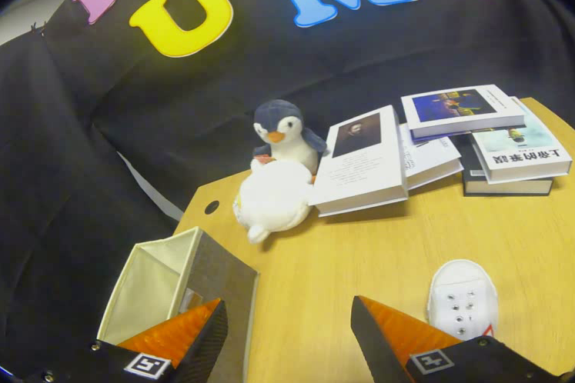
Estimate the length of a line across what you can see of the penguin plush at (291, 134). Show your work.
Physical size: about 15.3 cm
Edge pixels: (254, 123), (325, 145)
Size in the image = sqrt((325 - 254)^2 + (145 - 123)^2) = 74 px
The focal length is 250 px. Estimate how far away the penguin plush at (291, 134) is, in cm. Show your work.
Distance from the camera = focal length * physical size / size in the image = 250 * 15.3 / 74 = 51.7 cm
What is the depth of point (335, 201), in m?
0.399
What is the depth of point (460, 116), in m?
0.343
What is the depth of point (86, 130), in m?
0.743
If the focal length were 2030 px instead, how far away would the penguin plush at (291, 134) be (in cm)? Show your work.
Distance from the camera = focal length * physical size / size in the image = 2030 * 15.3 / 74 = 419.7 cm
